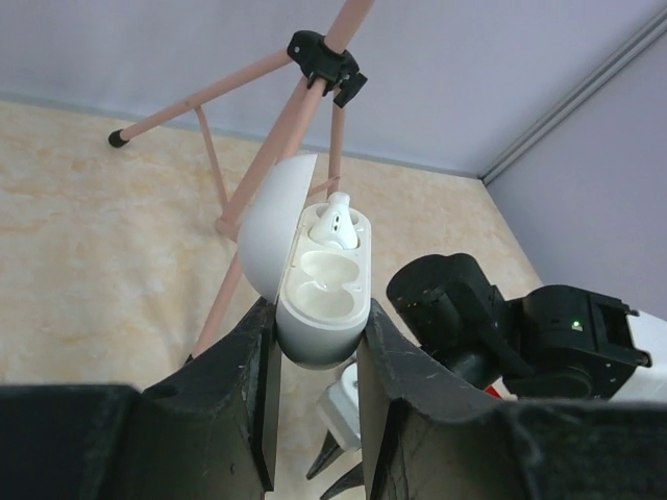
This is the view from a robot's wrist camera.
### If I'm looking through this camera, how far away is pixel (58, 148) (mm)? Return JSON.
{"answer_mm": 520}

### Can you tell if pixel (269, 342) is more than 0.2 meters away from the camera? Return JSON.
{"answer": false}

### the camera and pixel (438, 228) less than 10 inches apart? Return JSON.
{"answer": false}

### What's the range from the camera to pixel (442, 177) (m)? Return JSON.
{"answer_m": 0.970}

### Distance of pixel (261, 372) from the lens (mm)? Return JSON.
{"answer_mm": 91}

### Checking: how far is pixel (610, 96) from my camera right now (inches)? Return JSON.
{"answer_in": 35.5}

